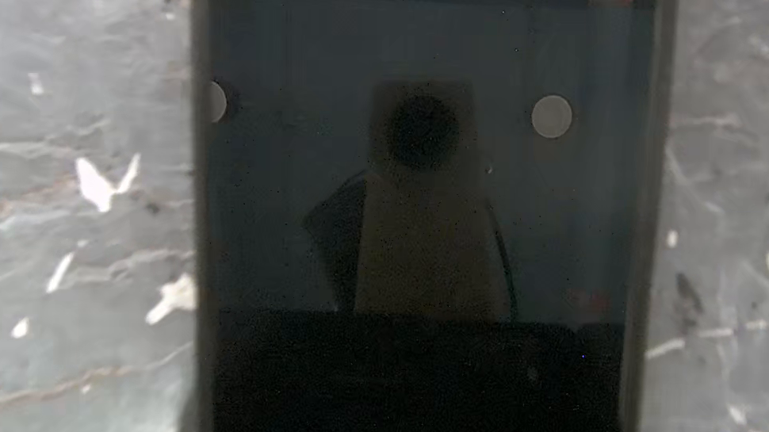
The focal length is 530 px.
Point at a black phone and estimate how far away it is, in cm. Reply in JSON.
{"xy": [426, 60], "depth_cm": 9.1}
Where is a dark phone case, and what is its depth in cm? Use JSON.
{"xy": [204, 143], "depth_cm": 9.4}
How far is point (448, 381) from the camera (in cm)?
9.7
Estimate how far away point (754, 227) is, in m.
0.09
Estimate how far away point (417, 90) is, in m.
0.09
